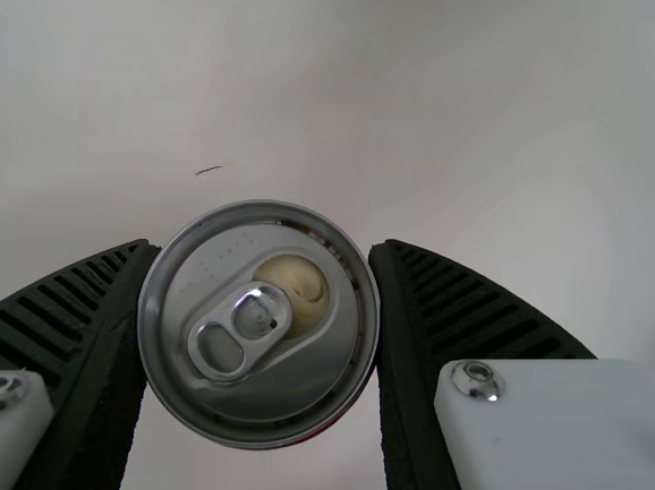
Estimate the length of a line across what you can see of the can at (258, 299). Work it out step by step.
Actual size ≈ 5.6 cm
Edge pixels: (258, 200), (258, 448)
Apparent size = 448 - 200 = 248 px
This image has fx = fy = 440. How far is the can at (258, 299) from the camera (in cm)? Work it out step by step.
Distance = focal length × actual size / apparent size = 440 × 5.6 / 248 = 9.9 cm
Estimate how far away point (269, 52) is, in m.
0.330
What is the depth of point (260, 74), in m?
0.324
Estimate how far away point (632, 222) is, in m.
0.313
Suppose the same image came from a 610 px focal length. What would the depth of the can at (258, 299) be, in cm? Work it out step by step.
Distance = focal length × actual size / apparent size = 610 × 5.6 / 248 = 13.8 cm
